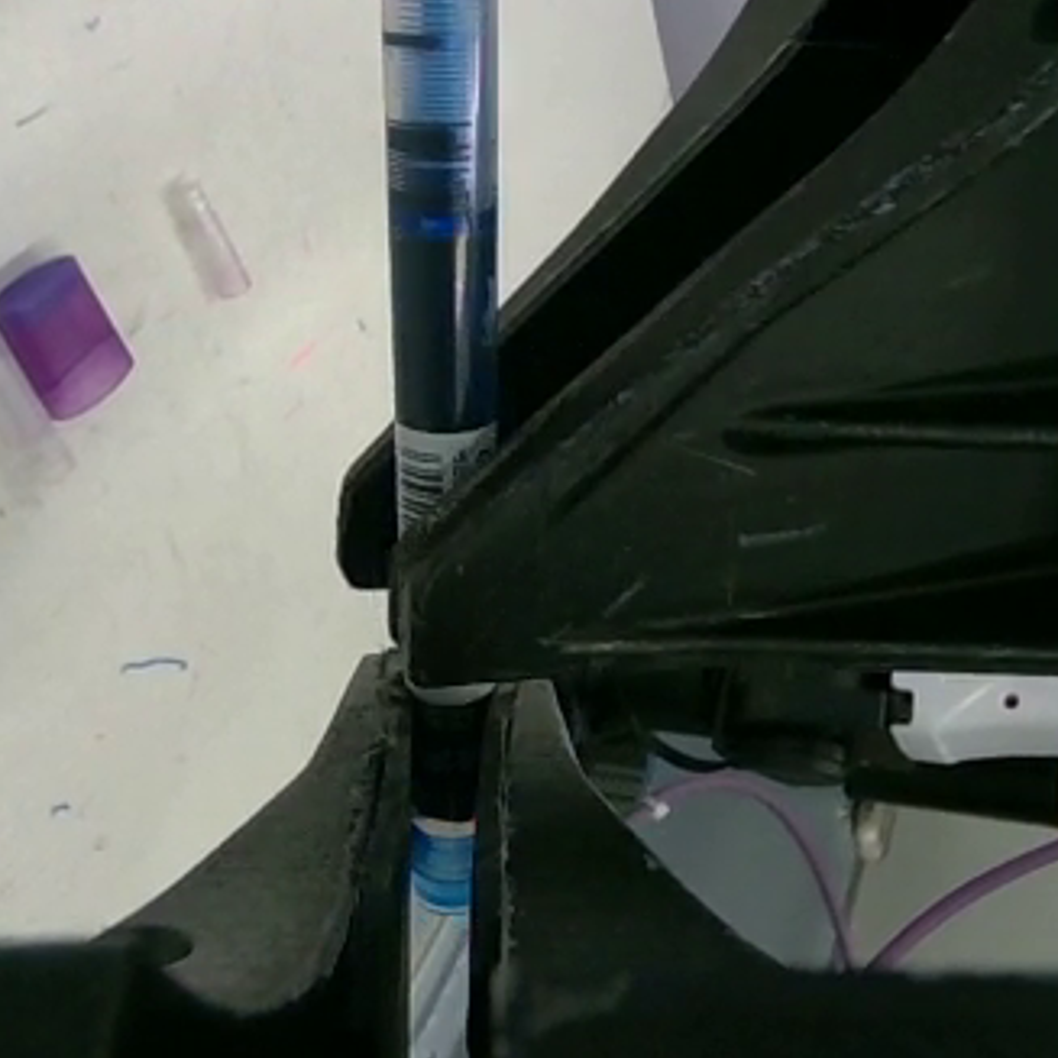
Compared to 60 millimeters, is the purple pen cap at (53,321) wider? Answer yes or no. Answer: no
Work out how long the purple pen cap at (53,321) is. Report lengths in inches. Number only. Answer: 1.4
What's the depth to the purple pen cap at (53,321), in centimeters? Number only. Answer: 29.3
